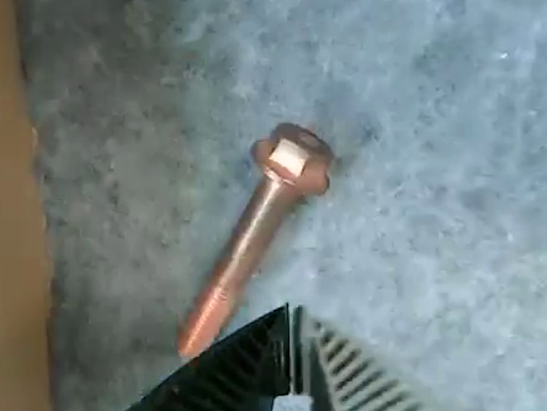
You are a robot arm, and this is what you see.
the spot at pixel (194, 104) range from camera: 13 cm
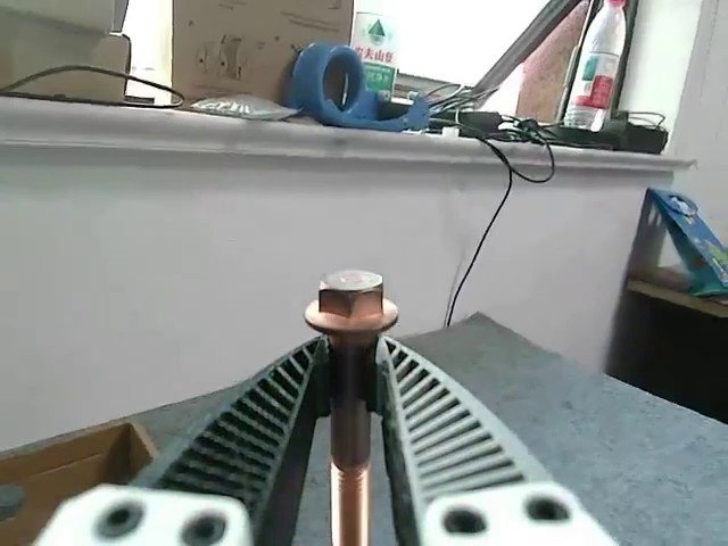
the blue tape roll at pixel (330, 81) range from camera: 51 cm
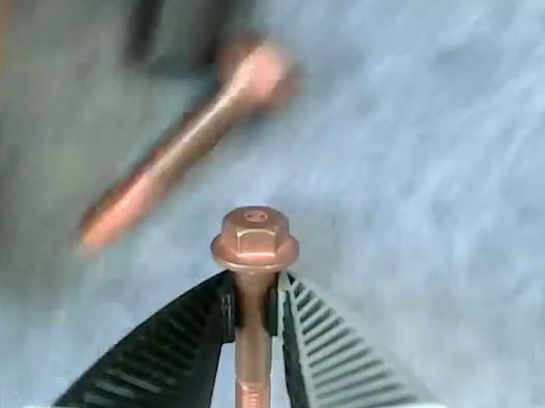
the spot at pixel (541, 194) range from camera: 12 cm
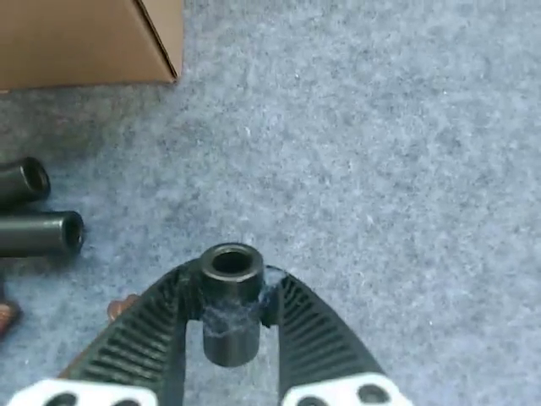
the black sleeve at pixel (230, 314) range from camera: 11 cm
